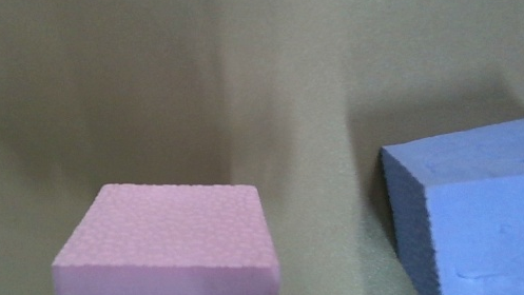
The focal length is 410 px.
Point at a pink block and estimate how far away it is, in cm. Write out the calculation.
Position in the image: (168, 269)
Edges: (55, 287), (278, 287)
Size in the image = 278 - 55 = 223 px
Actual size: about 5.8 cm
Distance from the camera = focal length * actual size / size in the image = 410 * 5.8 / 223 = 10.7 cm
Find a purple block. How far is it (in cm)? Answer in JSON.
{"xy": [463, 188], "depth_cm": 12.7}
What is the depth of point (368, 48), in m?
0.174
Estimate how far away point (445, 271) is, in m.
0.134
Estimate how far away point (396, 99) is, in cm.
17.6
